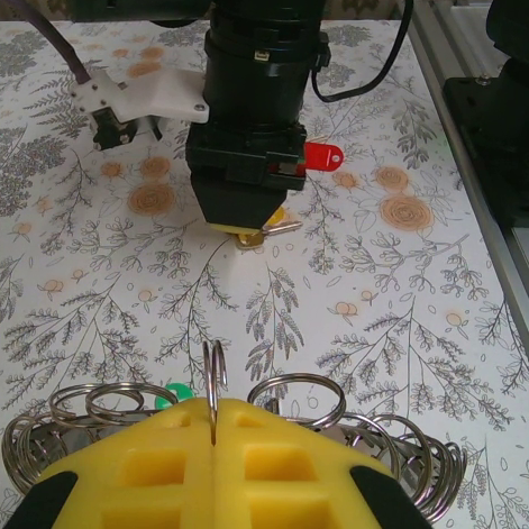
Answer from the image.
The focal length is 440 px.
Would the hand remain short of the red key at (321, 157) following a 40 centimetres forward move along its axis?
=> No
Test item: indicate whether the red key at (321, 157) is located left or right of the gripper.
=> Right
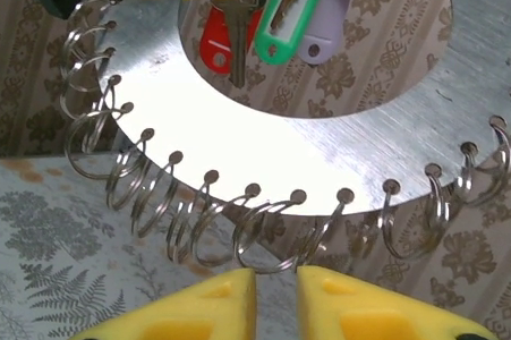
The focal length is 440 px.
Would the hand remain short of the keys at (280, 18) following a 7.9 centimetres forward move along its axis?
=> Yes
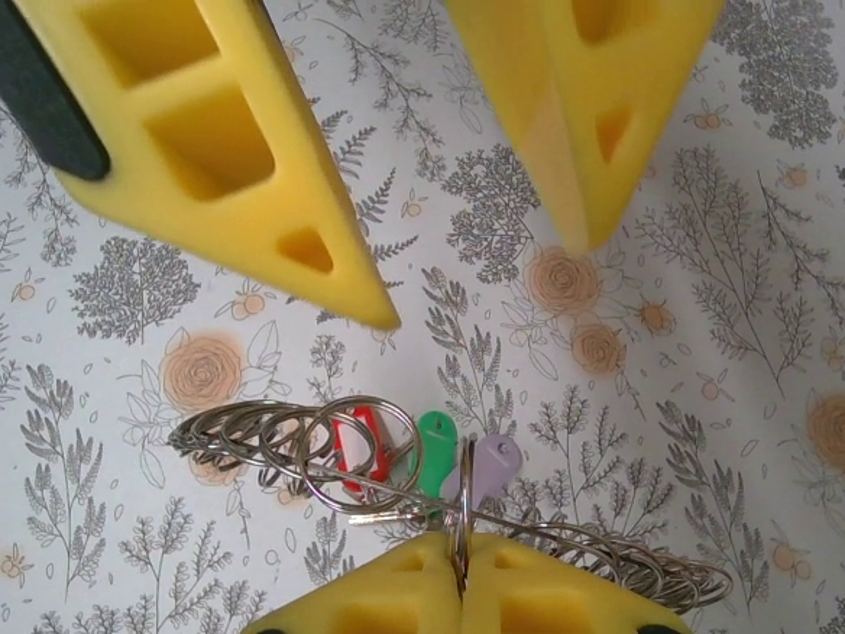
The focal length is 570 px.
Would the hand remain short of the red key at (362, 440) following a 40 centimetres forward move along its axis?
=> No
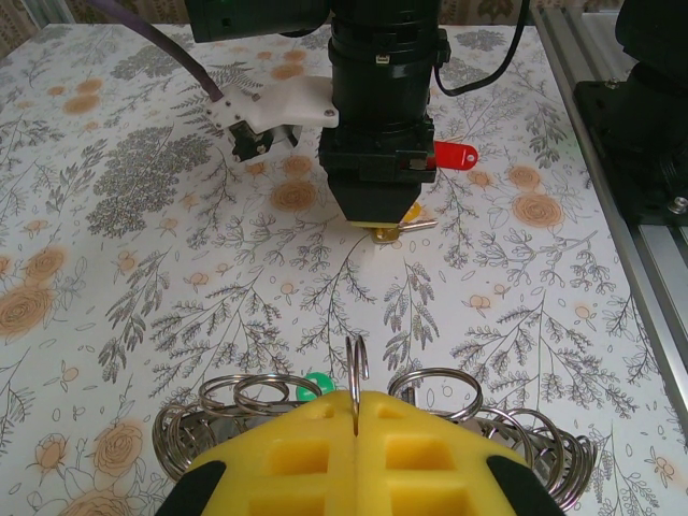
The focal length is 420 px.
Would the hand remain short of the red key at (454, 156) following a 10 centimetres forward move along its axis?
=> Yes
